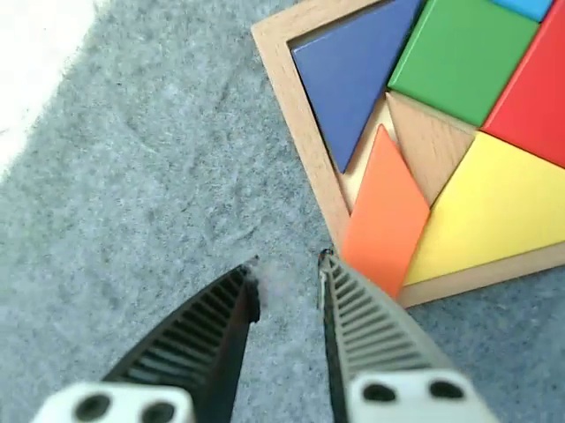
From the viewpoint of this shot, is the green square at (463, 53) under 2 inches away?
Nope
What's the camera's distance to the orange parallelogram at (388, 211)?
5.8 inches
Along the viewing direction, how far away is the yellow triangle at (503, 202)?
5.6 inches
Let me know the depth of the dark blue triangle at (354, 70).
5.4 inches
From the camera, how far is the bare-wood triangle at (429, 150)?
5.6 inches
depth from camera for the square wooden tray at (277, 79)
5.6 inches
What's the distance between the bare-wood triangle at (429, 150) and the yellow triangle at (503, 202)?
1.3 inches
